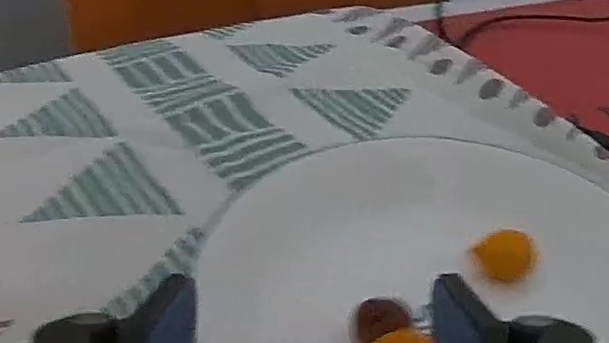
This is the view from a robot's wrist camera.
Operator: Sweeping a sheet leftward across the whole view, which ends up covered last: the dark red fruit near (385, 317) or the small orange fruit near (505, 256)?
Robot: the dark red fruit
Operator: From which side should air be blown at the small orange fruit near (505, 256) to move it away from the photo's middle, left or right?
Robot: left
